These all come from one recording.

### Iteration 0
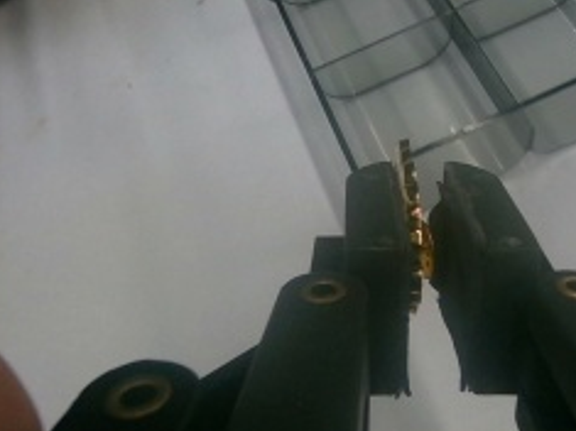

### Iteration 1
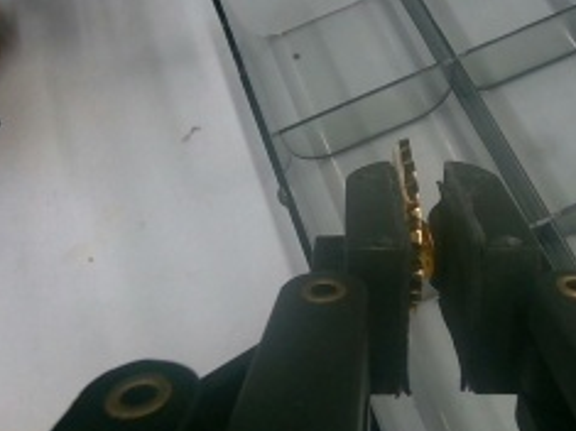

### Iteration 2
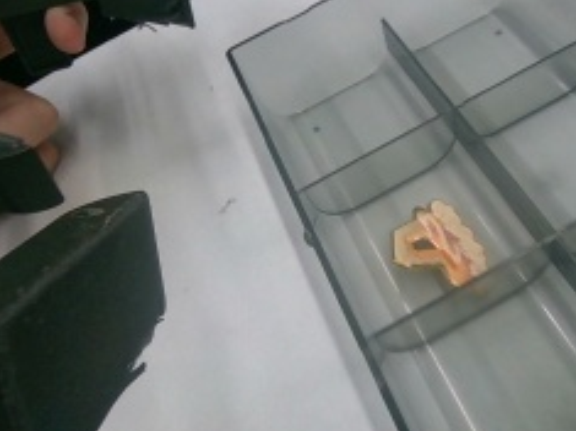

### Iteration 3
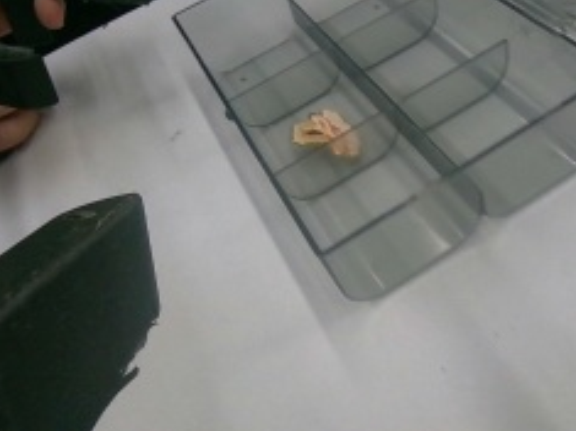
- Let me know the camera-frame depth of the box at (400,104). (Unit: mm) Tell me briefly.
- Looks like 224 millimeters.
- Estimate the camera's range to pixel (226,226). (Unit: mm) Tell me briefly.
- Close to 252 millimeters.
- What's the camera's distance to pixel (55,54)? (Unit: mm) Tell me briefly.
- Close to 403 millimeters.
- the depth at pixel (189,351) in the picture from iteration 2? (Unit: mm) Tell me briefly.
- Close to 201 millimeters.
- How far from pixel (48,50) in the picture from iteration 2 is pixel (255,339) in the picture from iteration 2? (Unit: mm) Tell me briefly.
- 146 millimeters
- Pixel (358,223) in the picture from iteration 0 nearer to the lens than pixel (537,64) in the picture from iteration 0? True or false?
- true
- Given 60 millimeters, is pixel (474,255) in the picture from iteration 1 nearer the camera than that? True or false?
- false
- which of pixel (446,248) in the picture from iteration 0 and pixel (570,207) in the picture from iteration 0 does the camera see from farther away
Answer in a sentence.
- I think pixel (570,207) in the picture from iteration 0.
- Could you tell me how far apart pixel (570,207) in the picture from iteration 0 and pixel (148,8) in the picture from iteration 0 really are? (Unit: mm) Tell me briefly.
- Close to 225 millimeters.
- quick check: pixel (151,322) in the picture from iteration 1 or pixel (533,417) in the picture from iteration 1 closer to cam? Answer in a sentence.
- Pixel (533,417) in the picture from iteration 1 is the nearer one.
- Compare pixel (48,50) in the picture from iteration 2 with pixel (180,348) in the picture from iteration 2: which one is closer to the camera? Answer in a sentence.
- Pixel (180,348) in the picture from iteration 2 is closer to the camera.
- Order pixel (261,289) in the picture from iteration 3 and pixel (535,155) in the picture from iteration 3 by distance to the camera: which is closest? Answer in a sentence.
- That's pixel (535,155) in the picture from iteration 3.
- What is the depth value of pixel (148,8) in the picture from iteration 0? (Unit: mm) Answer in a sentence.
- That's 284 millimeters.
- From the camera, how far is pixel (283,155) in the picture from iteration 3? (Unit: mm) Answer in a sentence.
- That's 265 millimeters.
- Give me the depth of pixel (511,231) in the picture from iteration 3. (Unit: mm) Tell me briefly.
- Roughly 196 millimeters from the viewpoint.
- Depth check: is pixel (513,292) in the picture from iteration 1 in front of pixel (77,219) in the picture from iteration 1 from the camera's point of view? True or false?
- true
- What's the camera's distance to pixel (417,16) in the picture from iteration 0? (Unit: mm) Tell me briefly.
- Depth: 229 millimeters.
